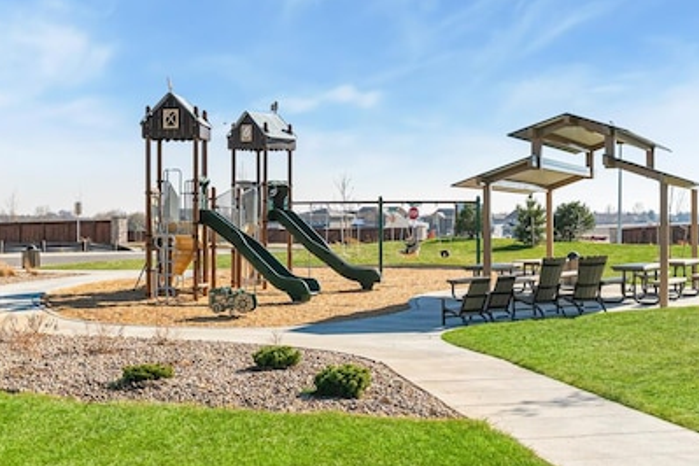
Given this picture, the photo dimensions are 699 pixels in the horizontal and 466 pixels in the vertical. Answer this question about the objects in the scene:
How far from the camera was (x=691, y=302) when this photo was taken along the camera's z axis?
15.1m

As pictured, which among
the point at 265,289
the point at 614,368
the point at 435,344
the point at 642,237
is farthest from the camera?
the point at 642,237

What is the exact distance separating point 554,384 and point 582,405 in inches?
37.4

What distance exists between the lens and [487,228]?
17.8m

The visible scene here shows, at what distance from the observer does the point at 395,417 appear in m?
6.72

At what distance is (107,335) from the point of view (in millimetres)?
11193

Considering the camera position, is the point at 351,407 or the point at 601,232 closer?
the point at 351,407

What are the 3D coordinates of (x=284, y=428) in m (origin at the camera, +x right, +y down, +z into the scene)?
(-0.50, 1.51, 6.22)

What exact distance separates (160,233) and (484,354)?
9.36 metres

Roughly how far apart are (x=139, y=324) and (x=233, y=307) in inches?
78.7

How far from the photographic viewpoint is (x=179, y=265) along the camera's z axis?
17.6 m

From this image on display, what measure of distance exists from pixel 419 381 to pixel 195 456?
3.35m

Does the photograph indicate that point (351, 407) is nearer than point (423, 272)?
Yes

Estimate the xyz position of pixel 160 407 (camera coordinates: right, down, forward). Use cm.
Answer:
(-163, 150, 691)

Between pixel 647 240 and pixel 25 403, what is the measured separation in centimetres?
4310

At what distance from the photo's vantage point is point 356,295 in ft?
60.5

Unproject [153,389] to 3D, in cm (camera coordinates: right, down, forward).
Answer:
(-187, 149, 764)

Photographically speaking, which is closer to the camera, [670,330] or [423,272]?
[670,330]

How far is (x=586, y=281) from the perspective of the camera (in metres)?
14.1

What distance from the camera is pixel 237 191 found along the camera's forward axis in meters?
19.6

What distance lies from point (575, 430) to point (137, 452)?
3.36m

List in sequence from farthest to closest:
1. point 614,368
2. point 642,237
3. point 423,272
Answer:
point 642,237 > point 423,272 > point 614,368

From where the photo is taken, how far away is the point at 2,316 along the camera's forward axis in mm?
14363
